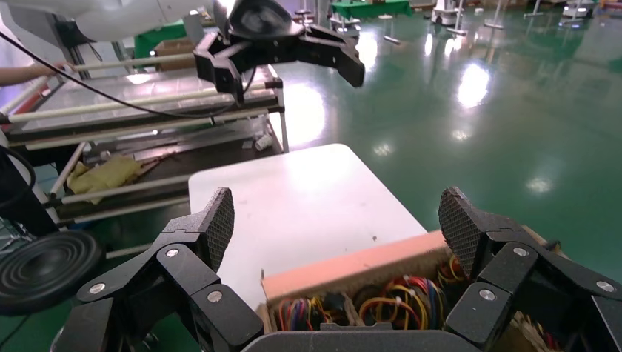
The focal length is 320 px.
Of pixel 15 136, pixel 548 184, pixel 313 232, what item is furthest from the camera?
pixel 548 184

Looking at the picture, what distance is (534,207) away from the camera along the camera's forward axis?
5.958 ft

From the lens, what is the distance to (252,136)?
1958 millimetres

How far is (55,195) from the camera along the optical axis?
1399 mm

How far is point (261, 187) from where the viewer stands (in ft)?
3.39

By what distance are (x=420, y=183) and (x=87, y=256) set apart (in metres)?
1.76

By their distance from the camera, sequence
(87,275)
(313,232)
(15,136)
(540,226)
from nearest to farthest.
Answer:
(313,232), (87,275), (15,136), (540,226)

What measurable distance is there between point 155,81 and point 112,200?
1.925 feet

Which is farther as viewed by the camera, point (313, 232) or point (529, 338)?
point (313, 232)

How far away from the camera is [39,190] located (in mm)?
1355

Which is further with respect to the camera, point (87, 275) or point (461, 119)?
point (461, 119)

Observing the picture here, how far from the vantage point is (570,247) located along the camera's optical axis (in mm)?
1571

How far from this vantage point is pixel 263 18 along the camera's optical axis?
1.039 ft

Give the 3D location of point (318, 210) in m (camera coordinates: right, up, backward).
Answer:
(0.022, -0.098, -0.929)

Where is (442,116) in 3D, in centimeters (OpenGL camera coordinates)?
(112.1, 50.5, -274.5)

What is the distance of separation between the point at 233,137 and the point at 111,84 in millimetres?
675

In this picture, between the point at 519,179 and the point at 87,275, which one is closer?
the point at 87,275

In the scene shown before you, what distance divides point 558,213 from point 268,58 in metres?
2.05

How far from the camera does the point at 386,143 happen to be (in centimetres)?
245.7

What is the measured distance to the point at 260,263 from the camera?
0.78m

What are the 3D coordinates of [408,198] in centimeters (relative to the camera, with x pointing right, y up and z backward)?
(58.8, -13.5, -194.5)

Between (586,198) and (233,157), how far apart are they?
6.693 ft

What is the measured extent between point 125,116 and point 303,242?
36.17 inches
